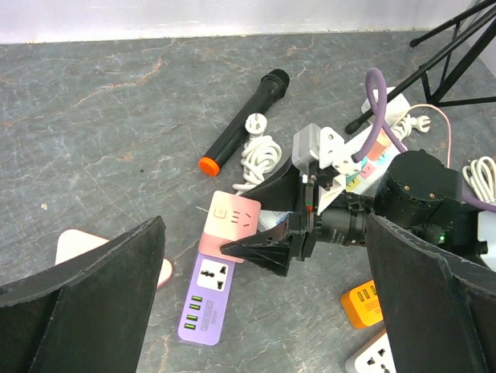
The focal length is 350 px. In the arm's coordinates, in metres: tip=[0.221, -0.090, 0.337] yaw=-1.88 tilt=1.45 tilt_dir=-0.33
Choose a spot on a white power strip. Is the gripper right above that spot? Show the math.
White power strip: at (372, 353)
Where the gripper would land: (221, 338)
Gap right in the picture ~ 0.182 m
Gap up in the picture ~ -0.017 m
Picture right, in the arm's axes = (cos(yaw), sin(yaw)) = (cos(-1.88), sin(-1.88)) = (-0.304, -0.953)
Picture up, in the arm's axes = (-sin(yaw), cos(yaw)) = (0.953, -0.304)
Move = gap right * picture right + gap up * picture up = 0.182 * (-0.304, -0.953) + (-0.017) * (0.953, -0.304) = (-0.072, -0.168) m
Target = tip + move = (0.221, -0.090) + (-0.072, -0.168) = (0.149, -0.258) m
Distance to move = sqrt((-0.072)**2 + (-0.168)**2) = 0.183 m
Lined up (within 0.02 m)? 0.183 >= 0.02, so no
